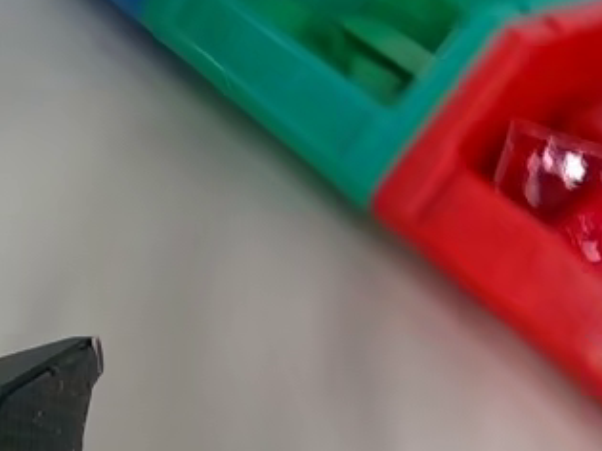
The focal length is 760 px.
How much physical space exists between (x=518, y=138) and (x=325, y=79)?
0.063m

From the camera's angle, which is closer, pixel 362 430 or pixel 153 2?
pixel 362 430

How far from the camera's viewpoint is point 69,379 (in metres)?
0.090

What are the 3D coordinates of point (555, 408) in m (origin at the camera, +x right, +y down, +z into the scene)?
(0.077, 0.055, 0.220)

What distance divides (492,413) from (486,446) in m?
0.013

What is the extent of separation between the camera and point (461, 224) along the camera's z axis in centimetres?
22.0

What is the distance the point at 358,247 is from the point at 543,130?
0.232 ft

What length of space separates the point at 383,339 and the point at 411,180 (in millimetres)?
49

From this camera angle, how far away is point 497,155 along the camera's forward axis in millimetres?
241

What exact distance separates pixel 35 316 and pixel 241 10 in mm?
122

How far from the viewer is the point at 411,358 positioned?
0.228 m

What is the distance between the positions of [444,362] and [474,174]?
0.057 m

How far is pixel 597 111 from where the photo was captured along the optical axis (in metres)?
0.282

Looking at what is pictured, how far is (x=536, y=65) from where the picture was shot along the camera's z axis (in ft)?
0.765

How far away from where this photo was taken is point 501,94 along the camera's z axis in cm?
22.6

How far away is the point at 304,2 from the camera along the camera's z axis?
1.044 feet

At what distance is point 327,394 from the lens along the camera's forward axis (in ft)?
0.696

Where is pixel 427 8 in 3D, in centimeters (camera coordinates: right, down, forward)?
(5.9, -10.0, 36.0)

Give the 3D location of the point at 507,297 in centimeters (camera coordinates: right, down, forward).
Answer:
(5.9, 2.1, 21.3)
